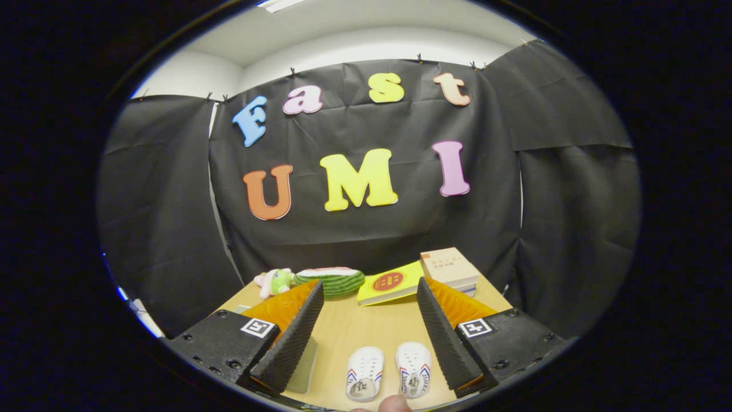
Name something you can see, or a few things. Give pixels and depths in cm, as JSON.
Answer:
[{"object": "bench", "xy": [343, 327], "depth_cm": 48.7}]

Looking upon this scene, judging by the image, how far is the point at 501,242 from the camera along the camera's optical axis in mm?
864

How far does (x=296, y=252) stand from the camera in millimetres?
880

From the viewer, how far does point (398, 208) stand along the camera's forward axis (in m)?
0.86

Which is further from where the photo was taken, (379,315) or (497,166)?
(497,166)

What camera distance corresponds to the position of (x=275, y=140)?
843 mm

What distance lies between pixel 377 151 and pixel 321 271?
662 millimetres

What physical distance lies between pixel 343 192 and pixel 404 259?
0.48 m

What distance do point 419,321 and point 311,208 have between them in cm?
73.5

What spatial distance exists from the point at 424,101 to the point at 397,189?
574 mm

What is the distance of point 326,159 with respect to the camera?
857 millimetres

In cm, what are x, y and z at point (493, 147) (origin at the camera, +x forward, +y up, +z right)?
(79.2, 38.5, 67.3)

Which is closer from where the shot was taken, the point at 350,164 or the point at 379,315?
the point at 379,315

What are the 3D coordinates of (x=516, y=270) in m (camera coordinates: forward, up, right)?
(0.869, -0.474, 0.968)

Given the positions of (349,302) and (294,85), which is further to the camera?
(294,85)

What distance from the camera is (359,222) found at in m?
0.87

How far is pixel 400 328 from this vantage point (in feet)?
1.52

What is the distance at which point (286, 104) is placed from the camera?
0.81 meters
